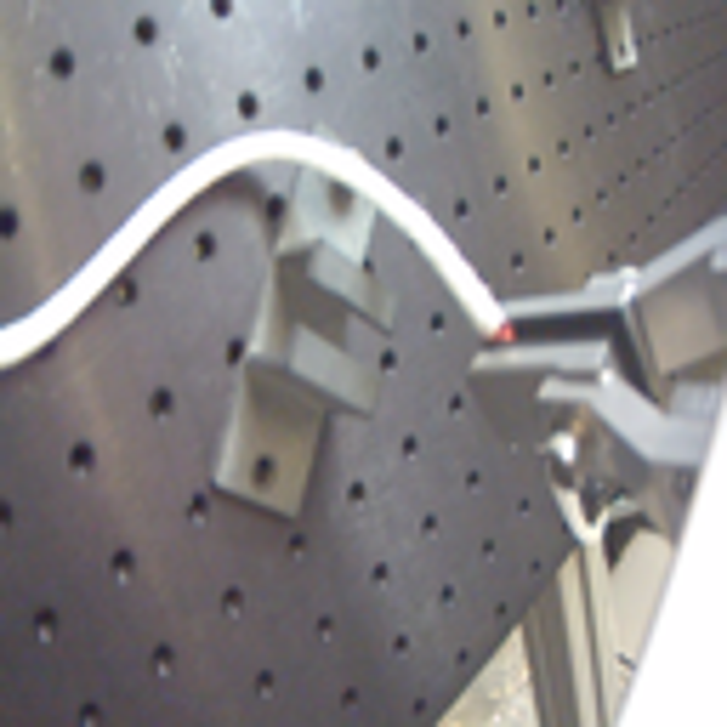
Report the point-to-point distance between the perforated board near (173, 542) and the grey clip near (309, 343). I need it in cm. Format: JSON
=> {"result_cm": 6}
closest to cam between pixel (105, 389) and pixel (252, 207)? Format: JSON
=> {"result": "pixel (105, 389)"}
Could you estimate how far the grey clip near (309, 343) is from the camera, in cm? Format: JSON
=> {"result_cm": 15}
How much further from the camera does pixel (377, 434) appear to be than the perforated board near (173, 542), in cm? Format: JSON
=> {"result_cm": 4}
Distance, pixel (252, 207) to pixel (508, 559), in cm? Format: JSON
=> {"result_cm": 15}
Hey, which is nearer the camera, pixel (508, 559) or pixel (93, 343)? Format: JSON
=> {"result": "pixel (93, 343)"}
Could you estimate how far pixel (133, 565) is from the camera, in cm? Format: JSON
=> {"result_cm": 15}
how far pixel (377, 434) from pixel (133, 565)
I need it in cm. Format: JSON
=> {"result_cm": 9}
